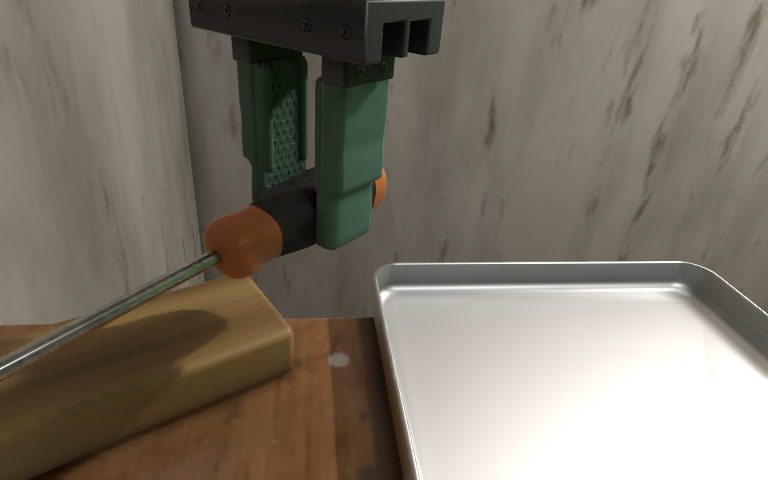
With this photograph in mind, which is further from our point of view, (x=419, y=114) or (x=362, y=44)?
(x=419, y=114)

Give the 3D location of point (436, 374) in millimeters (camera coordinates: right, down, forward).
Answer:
(30, 78, 290)

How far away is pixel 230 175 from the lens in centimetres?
116.0

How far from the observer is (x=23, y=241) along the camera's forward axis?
46.0 centimetres

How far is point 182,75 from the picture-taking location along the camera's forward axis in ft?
3.409

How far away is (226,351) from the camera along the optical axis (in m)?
0.253

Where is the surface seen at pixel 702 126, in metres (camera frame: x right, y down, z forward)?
(0.801, -0.285, 1.260)

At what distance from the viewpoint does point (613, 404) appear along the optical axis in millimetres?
281

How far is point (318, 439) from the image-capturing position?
24.9 centimetres

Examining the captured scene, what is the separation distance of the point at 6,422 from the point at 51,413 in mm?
16

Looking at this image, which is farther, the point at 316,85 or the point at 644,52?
the point at 644,52

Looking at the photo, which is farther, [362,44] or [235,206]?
[235,206]

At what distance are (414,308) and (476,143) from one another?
92.4cm

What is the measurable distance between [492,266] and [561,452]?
5.61 inches

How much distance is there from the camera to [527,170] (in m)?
1.256

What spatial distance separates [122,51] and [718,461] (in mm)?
799

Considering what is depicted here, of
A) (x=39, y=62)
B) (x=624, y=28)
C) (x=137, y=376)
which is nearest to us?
(x=137, y=376)

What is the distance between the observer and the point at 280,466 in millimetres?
234

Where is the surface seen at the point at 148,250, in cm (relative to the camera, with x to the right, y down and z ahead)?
(-38.8, 1.7, 82.7)

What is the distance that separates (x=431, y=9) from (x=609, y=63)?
1.130 meters

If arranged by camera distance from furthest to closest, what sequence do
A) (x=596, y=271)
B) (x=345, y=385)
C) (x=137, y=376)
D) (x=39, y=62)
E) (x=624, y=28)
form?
(x=624, y=28), (x=39, y=62), (x=596, y=271), (x=345, y=385), (x=137, y=376)

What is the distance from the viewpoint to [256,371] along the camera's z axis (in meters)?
0.268

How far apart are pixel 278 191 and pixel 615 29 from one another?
1.139 metres
